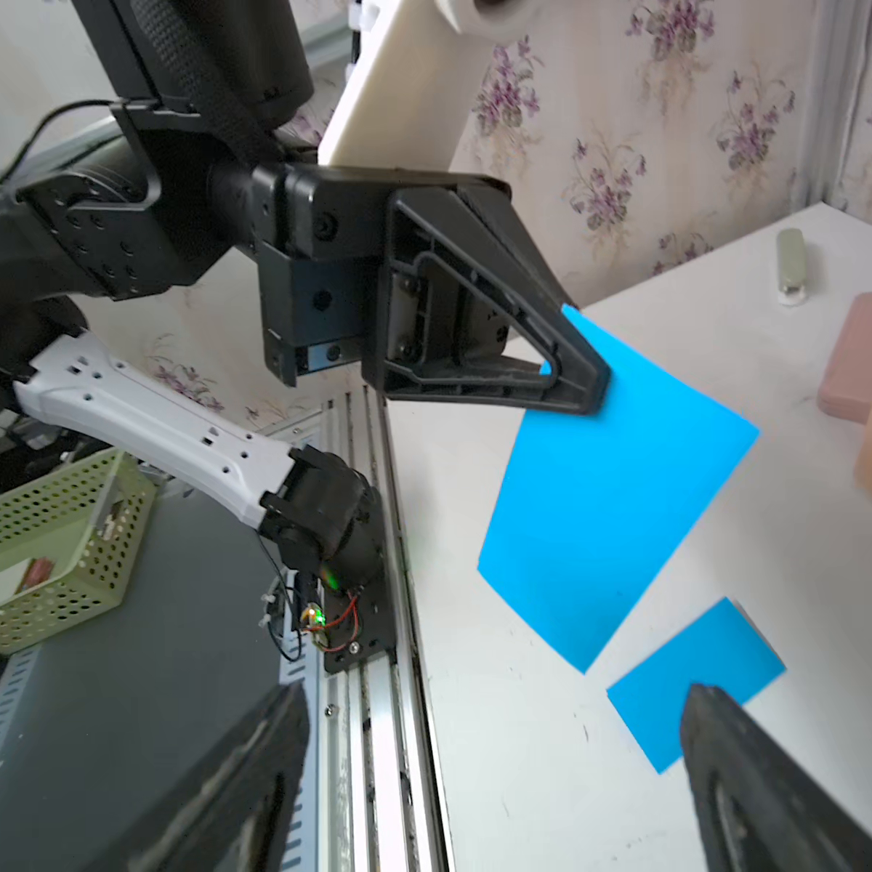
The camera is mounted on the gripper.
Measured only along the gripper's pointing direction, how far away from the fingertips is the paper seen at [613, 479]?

2.4 inches

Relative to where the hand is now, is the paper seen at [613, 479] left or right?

right

